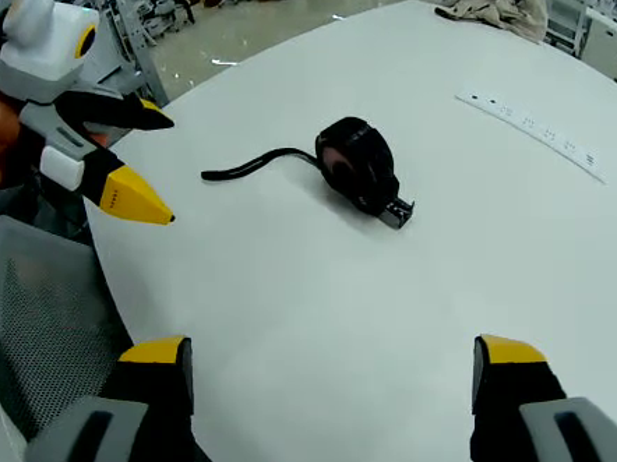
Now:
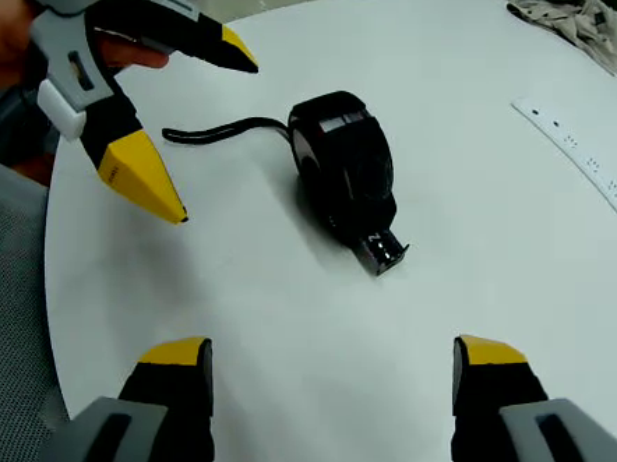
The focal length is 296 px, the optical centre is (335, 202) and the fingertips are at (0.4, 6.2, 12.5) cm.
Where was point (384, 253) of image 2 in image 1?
[400, 212]
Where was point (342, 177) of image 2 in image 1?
[367, 168]
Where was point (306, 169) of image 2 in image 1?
[337, 172]
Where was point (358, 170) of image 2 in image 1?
[376, 161]
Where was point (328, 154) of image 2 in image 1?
[355, 156]
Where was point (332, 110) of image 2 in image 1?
[350, 129]
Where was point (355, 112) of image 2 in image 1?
[363, 127]
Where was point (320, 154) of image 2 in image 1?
[350, 157]
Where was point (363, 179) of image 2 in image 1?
[378, 166]
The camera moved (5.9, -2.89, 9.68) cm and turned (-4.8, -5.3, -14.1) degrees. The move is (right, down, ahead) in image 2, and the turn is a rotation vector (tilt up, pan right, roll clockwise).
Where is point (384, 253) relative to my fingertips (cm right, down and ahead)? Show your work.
Same point in image 1: (400, 212)
Lens distortion: small
Corrected for the turn = (400, 212) rotated by (4.8, 5.3, 14.1) degrees = (428, 207)
Disparity in y = 207 - 253 = -46 px
Pixels from centre = 207 - 202 = 5 px
Depth = (focal length × move down - pixels from centre × move ahead) / disparity = (296 × (-2.89) - 5 × 9.68) / (-46) = (-855.44 - 48.4) / (-46) = -903.84 / (-46) = 19.6 cm
Right of the camera ≈ 3.4 cm
Down from the camera ≈ 3.5 cm
Offset = (right, down, depth) - fingertips = (3.4, 3.5, 19.6) - (0.4, 6.2, 12.5) = (3.0, -2.7, 7.1) cm
Would the fingertips close on that exact spot? no
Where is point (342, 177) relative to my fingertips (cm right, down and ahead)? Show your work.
Same point in image 1: (367, 168)
Lens distortion: small
Corrected for the turn = (367, 168) rotated by (4.8, 5.3, 14.1) degrees = (406, 155)
Disparity in x = 406 - 342 = 64 px
Pixels from centre = 406 - 335 = 71 px
Depth = (focal length × move right - pixels from centre × move ahead) / disparity = (296 × 5.9 - 71 × 9.68) / 64 = (1746.4 - 687.28) / 64 = 1059.12 / 64 = 16.5 cm
Right of the camera = (x - centre x) × depth / focal length = (342 - 335) × 16.5 / 296 = 0.4 cm
Down from the camera = (y - centre y) × depth / focal length = (177 - 202) × 16.5 / 296 = -1.4 cm
Offset = (right, down, depth) - fingertips = (0.4, -1.4, 16.5) - (0.4, 6.2, 12.5) = (0.0, -7.6, 4.0) cm
Would the fingertips close on that exact spot? no
